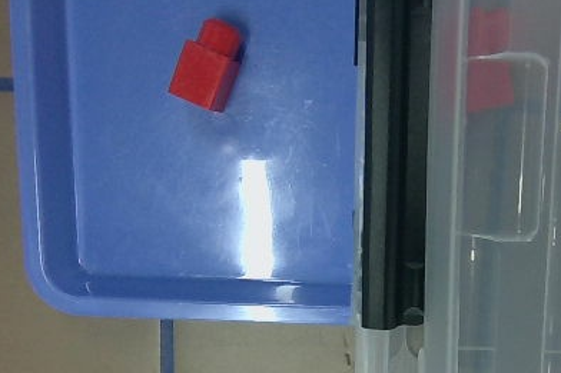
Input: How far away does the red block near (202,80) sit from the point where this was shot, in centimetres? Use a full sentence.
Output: From the lens, the red block near (202,80) is about 43.6 centimetres away.
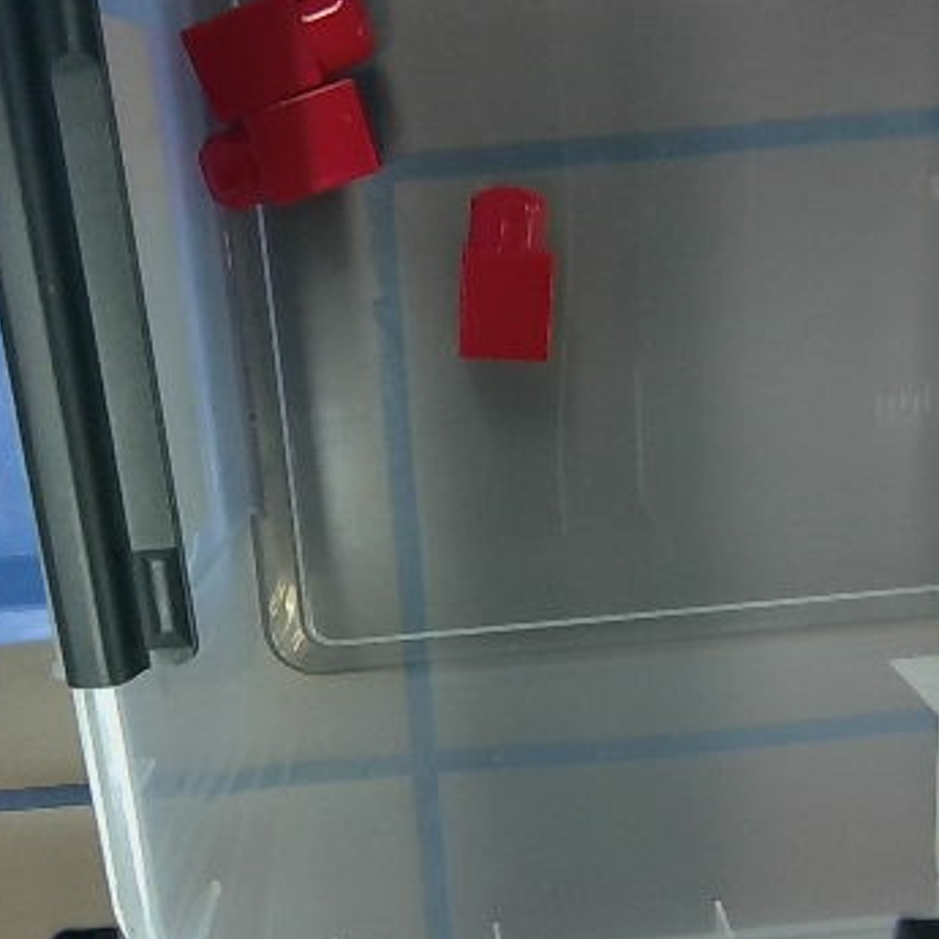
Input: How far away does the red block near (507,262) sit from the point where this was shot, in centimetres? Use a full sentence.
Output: From the lens, the red block near (507,262) is about 41.9 centimetres away.
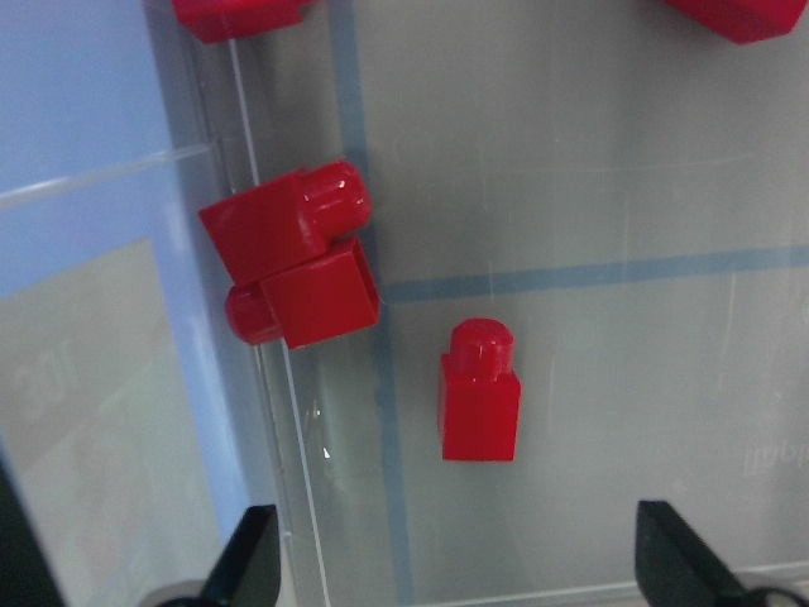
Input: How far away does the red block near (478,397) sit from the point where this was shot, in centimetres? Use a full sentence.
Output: From the lens, the red block near (478,397) is about 23.8 centimetres away.
